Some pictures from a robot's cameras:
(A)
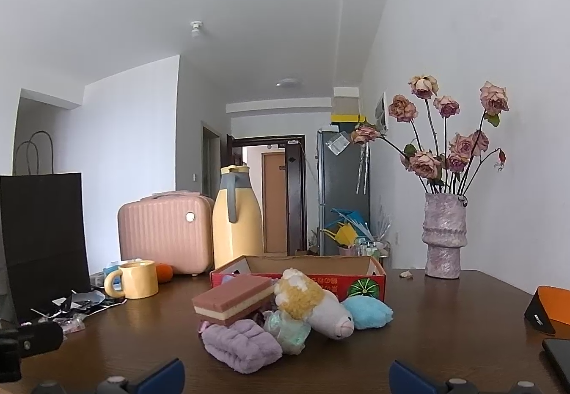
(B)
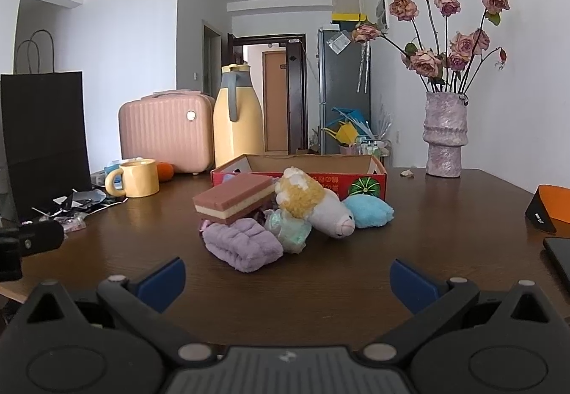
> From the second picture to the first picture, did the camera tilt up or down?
Up.
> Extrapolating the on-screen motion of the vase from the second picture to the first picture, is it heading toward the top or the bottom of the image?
The bottom.
